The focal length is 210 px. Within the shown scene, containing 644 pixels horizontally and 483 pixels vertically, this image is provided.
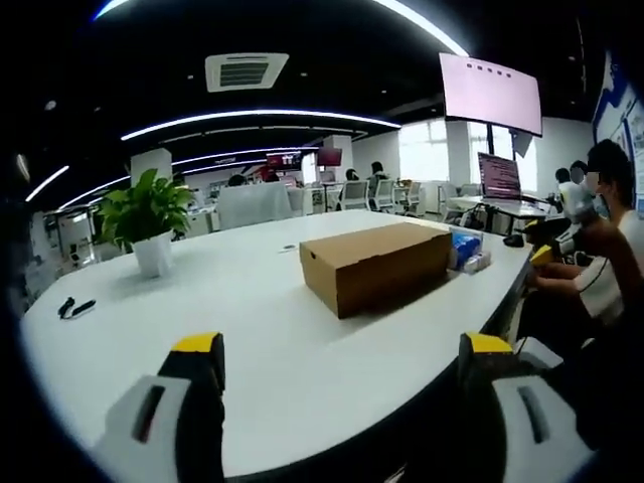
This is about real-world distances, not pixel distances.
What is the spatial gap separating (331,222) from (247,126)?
4.330 metres

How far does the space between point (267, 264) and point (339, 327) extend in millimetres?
266

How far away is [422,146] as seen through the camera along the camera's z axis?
4085 millimetres

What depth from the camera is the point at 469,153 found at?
324.1 centimetres

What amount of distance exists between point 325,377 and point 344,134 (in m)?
5.388

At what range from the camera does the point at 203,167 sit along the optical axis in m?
4.257

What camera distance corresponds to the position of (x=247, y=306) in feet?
0.999

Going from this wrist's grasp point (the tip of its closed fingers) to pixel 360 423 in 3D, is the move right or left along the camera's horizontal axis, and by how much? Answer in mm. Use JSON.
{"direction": "right", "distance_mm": 24}

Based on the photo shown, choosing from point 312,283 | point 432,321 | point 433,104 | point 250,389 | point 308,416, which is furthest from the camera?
point 433,104

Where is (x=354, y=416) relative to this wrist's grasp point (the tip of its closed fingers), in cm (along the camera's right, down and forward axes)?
(2.0, 9.8, 1.5)

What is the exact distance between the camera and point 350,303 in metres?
0.283

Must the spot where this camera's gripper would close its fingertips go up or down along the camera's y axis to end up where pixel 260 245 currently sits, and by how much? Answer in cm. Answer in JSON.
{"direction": "up", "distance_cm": 4.9}

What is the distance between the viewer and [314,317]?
27.9cm

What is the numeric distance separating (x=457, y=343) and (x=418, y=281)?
0.152 m

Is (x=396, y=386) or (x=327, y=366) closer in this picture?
(x=396, y=386)

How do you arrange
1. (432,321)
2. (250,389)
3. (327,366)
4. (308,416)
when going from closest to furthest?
1. (308,416)
2. (250,389)
3. (327,366)
4. (432,321)

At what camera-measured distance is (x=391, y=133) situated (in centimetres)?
450.7

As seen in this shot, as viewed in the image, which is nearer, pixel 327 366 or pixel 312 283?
pixel 327 366

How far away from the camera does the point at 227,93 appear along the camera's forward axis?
2534mm

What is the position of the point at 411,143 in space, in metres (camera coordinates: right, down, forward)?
(1.767, -2.344, 4.320)

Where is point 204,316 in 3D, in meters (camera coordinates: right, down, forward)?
(-0.204, 0.113, 0.274)

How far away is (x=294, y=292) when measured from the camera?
1.130 ft

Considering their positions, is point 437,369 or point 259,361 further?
point 259,361

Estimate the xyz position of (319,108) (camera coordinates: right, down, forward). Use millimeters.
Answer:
(-304, -2686, 3571)

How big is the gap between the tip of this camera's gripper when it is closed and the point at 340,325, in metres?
0.147

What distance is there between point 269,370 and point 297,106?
430.8 centimetres

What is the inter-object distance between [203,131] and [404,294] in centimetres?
494.3
